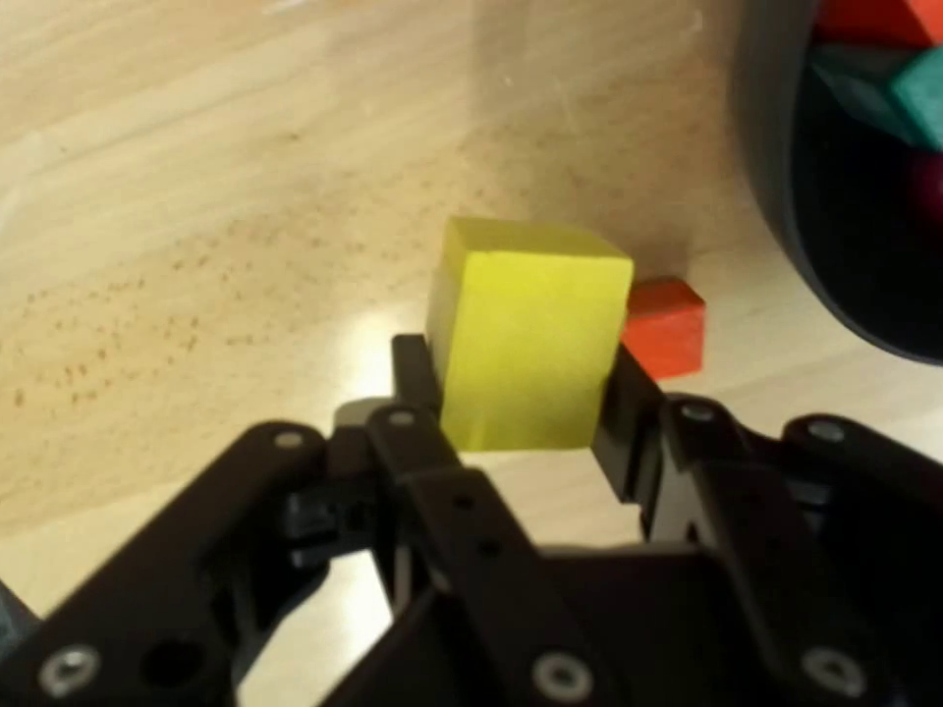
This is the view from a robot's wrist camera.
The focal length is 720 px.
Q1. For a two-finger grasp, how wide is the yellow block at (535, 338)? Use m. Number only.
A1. 0.041

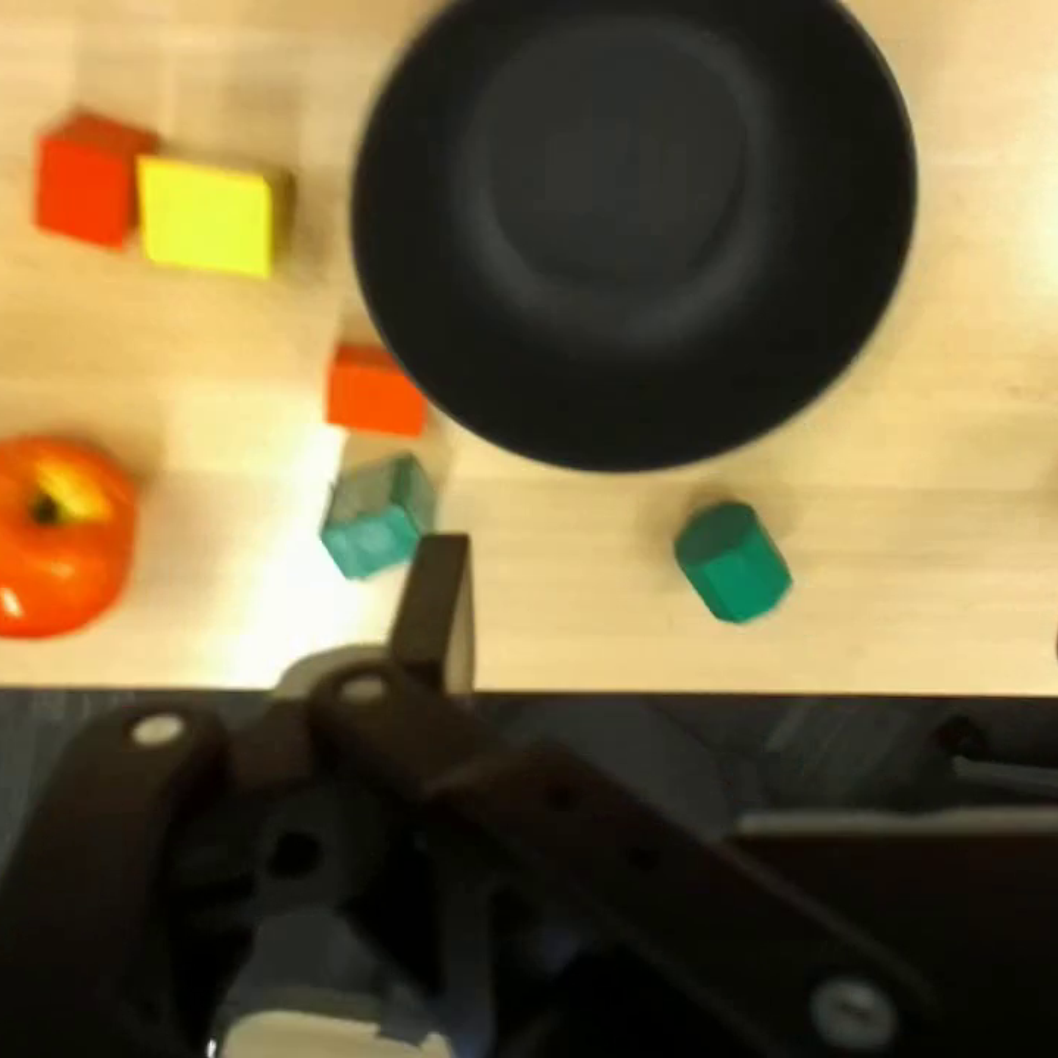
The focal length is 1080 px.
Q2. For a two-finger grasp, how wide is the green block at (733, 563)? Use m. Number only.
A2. 0.039

